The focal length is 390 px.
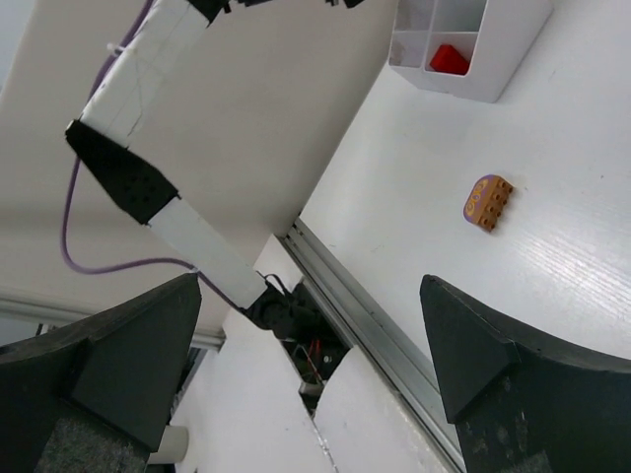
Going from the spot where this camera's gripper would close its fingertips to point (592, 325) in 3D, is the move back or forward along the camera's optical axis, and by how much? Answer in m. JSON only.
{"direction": "forward", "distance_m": 0.213}

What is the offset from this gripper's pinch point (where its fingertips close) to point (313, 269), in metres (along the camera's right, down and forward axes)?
(-0.016, 0.051, 0.605)

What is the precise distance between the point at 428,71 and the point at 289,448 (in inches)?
24.90

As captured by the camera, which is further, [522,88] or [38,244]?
[38,244]

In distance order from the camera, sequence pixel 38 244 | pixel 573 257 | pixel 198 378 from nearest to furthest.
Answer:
pixel 573 257 → pixel 38 244 → pixel 198 378

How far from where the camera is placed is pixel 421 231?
56.5 centimetres

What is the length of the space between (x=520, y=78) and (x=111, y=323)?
22.59 inches

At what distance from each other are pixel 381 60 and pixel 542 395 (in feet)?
2.85

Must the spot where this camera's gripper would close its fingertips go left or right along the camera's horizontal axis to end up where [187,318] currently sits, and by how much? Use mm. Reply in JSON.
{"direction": "left", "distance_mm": 43}

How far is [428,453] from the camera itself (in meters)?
0.44

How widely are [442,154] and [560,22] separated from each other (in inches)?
8.58

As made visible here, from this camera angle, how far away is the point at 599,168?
401 millimetres

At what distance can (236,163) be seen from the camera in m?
0.80

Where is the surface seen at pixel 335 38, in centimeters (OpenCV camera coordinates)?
(2.3, -39.3, 77.5)

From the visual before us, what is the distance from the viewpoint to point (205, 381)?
0.95 metres

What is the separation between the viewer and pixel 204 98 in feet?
2.37

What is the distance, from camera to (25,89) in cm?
60.2

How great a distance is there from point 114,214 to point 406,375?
0.60m

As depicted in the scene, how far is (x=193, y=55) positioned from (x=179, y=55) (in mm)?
274

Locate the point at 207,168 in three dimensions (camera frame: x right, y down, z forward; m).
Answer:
(-0.235, -0.131, 0.779)

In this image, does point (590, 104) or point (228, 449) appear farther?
point (228, 449)

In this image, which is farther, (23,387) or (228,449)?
(228,449)

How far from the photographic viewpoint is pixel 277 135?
81.0 centimetres

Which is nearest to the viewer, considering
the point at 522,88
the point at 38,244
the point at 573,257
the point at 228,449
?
the point at 573,257

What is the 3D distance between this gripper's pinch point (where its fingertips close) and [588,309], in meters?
0.34

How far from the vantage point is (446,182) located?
558 mm

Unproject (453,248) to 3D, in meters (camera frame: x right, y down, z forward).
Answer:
(0.171, 0.020, 0.513)
